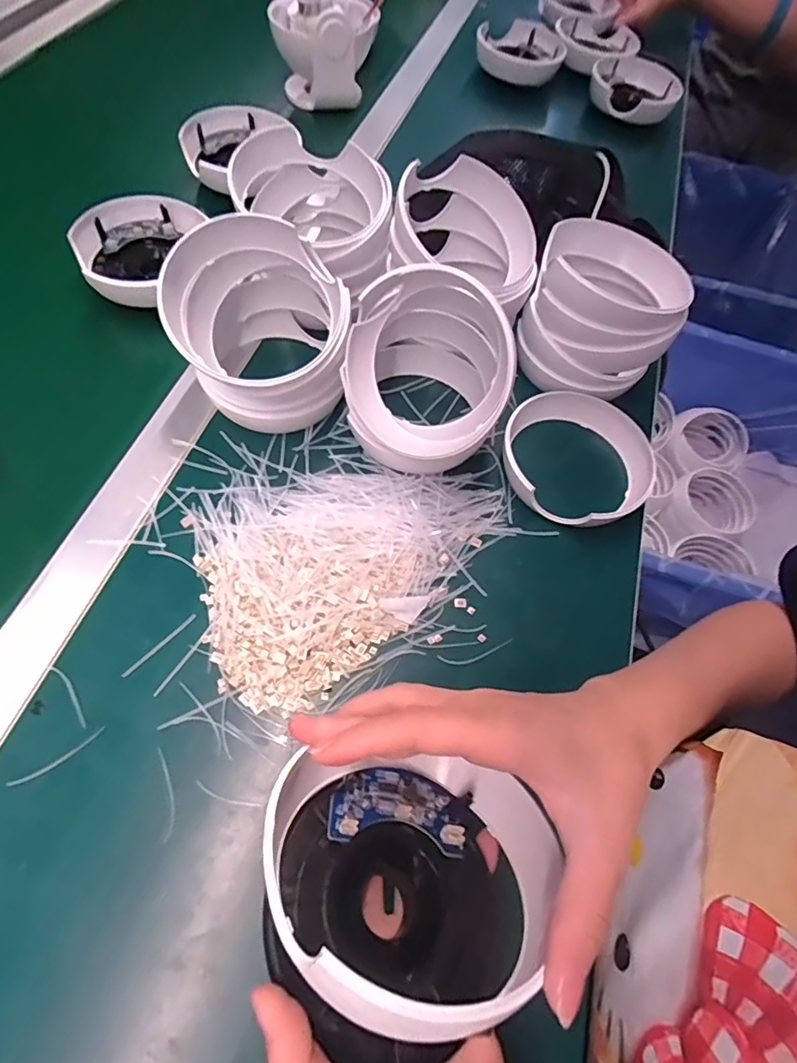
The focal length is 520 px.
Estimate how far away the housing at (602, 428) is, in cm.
40.5
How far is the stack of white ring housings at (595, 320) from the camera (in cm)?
43.1
